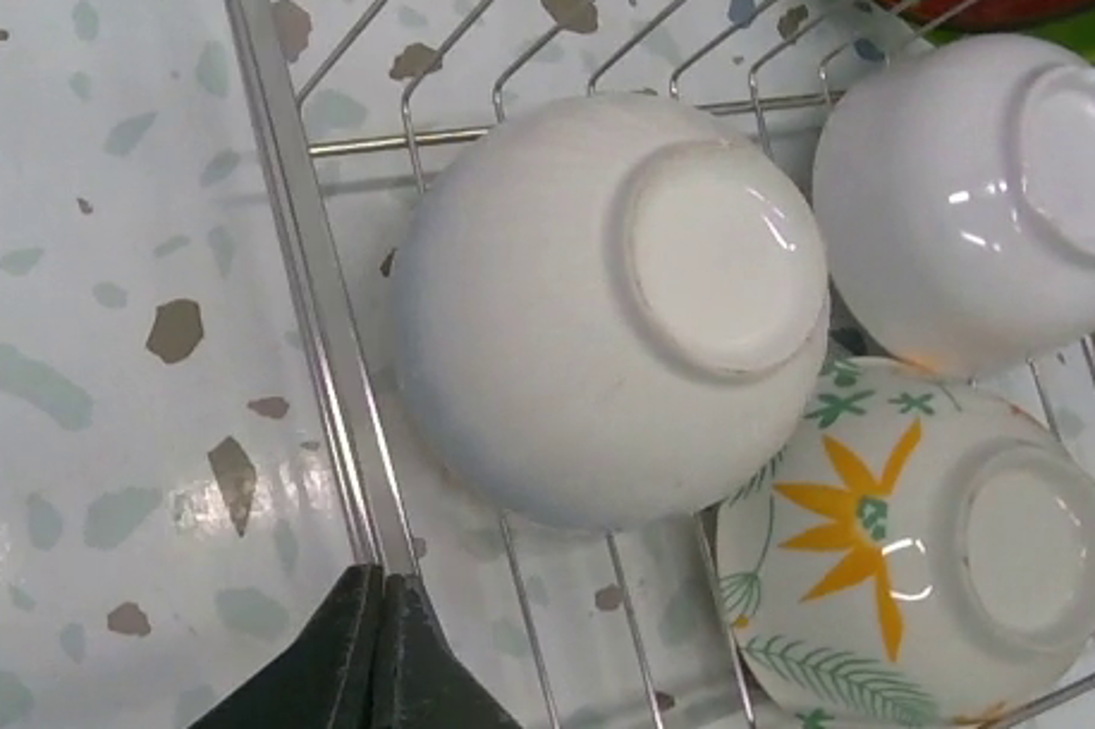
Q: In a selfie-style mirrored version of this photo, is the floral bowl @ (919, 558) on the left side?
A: yes
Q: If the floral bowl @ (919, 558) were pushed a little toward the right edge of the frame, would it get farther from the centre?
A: yes
